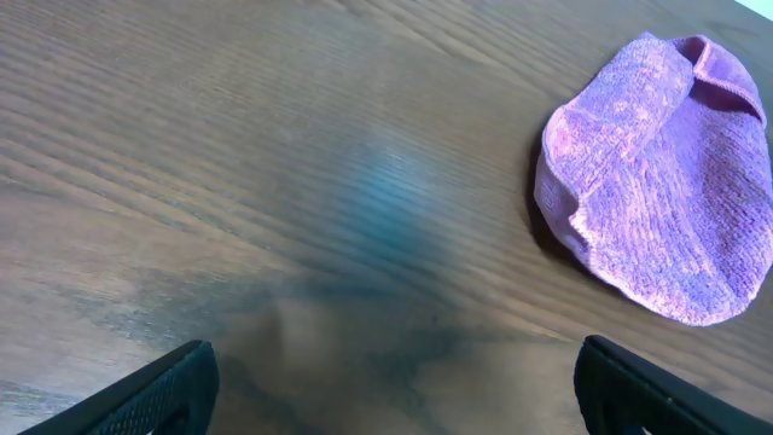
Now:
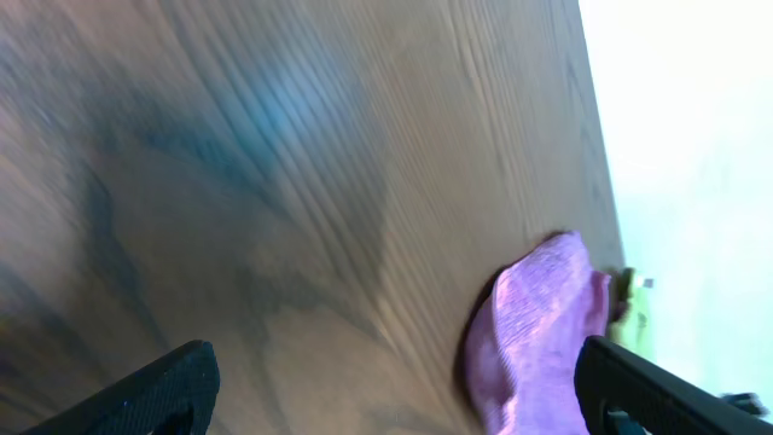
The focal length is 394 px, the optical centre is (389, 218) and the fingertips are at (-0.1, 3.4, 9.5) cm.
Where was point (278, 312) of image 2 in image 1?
[417, 372]
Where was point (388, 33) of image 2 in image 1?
[365, 92]
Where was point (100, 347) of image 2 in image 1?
out of view
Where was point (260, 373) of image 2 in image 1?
[436, 431]
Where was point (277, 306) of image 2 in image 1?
[414, 368]
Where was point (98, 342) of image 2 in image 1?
out of view
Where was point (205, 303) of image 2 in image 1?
[354, 401]
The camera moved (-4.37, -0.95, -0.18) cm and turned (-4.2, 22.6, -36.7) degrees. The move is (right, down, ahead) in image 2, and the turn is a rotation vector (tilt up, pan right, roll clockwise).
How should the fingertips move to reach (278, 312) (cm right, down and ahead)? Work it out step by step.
Same point in image 1: (417, 372)
Lens distortion: small
Corrected for the turn = (417, 372) rotated by (4.2, -22.6, 36.7) degrees = (170, 289)
Disparity in x = 170 − 278 = -108 px
Pixels from centre = 170 − 389 = -219 px
Depth = (focal length × move right − pixels from centre × move ahead) / disparity = (394 × (-4.37) − (-219) × (-0.18)) / (-108) = (-1721.78 − 39.42) / (-108) = -1761.2 / (-108) = 16.3 cm
Right of the camera = (x − centre x) × depth / focal length = (278 − 389) × 16.3 / 394 = -4.6 cm
Down from the camera = (y − centre y) × depth / focal length = (312 − 218) × 16.3 / 394 = 3.9 cm
From the fingertips = (right, down, depth) − fingertips = (-4.6, 3.9, 16.3) − (-0.1, 3.4, 9.5) = (-4.5, 0.5, 6.8) cm
Would closing now pinch that exact spot? no
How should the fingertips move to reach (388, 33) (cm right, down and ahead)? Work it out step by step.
Same point in image 1: (365, 92)
Lens distortion: small
Corrected for the turn = (365, 92) rotated by (4.2, -22.6, 36.7) degrees = (308, 13)
Disparity in x = 308 − 388 = -80 px
Pixels from centre = 308 − 389 = -81 px
Depth = (focal length × move right − pixels from centre × move ahead) / disparity = (394 × (-4.37) − (-81) × (-0.18)) / (-80) = (-1721.78 − 14.58) / (-80) = -1736.36 / (-80) = 21.7 cm
Right of the camera = (x − centre x) × depth / focal length = (388 − 389) × 21.7 / 394 = -0.1 cm
Down from the camera = (y − centre y) × depth / focal length = (33 − 218) × 21.7 / 394 = -10.2 cm
From the fingertips = (right, down, depth) − fingertips = (-0.1, -10.2, 21.7) − (-0.1, 3.4, 9.5) = (0.0, -13.6, 12.2) cm
Would closing now pinch that exact spot? no
